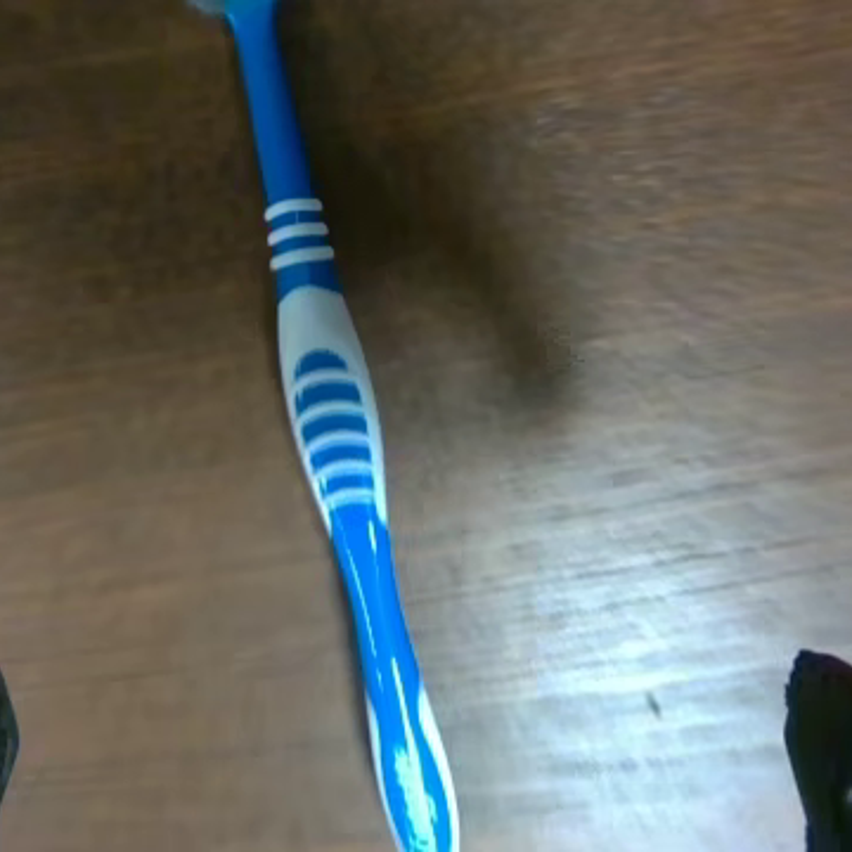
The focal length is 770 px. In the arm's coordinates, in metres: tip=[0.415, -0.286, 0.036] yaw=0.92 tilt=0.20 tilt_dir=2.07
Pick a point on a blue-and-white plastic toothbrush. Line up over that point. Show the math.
Blue-and-white plastic toothbrush: pixel (334, 450)
Going straight down, the gripper lands at: (361, 576)
Gap right in the image ≈ -0.004 m
Gap up in the image ≈ 0.022 m
Image right, in the arm's axes = (cos(yaw), sin(yaw)) = (cos(0.92), sin(0.92)) = (0.606, 0.796)
Image up, in the arm's axes = (-sin(yaw), cos(yaw)) = (-0.796, 0.606)
Move = gap right × image right + gap up × image up = -0.004 × (0.606, 0.796) + 0.022 × (-0.796, 0.606) = (-0.020, 0.010) m
Goal = tip + move = (0.415, -0.286) + (-0.020, 0.010) = (0.395, -0.276) m
Length of the move = √((-0.020)² + 0.010²) = 0.022 m
Lined up before the move (within 0.02 m)? 0.022 ≥ 0.02, so no
